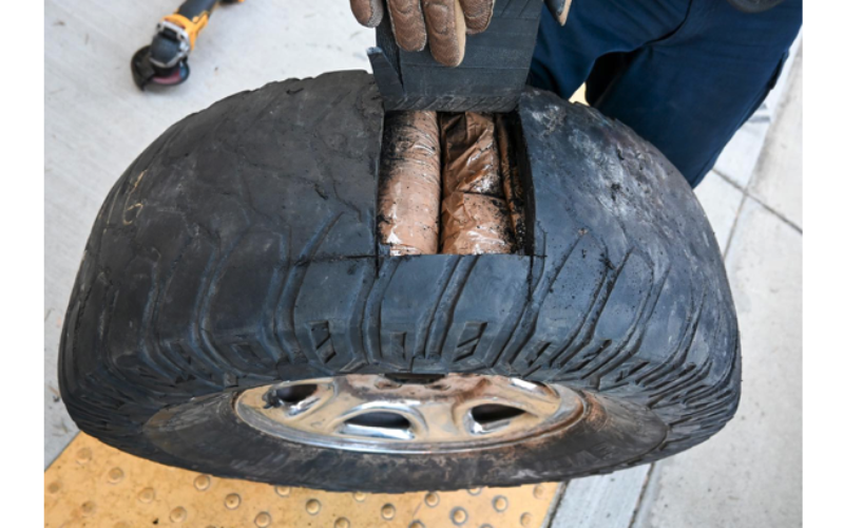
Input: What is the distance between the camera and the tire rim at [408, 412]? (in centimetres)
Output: Somewhere near 142.9 centimetres.
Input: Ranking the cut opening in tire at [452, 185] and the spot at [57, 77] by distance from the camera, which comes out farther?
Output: The spot at [57, 77] lies farther out.
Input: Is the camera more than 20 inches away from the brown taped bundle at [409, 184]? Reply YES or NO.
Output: YES
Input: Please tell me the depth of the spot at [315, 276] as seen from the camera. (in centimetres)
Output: I'd say 105.5 centimetres.
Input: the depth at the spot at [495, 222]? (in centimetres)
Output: About 114.1 centimetres from the camera.
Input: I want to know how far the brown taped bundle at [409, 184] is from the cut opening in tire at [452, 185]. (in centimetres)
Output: 6.6 centimetres or so.
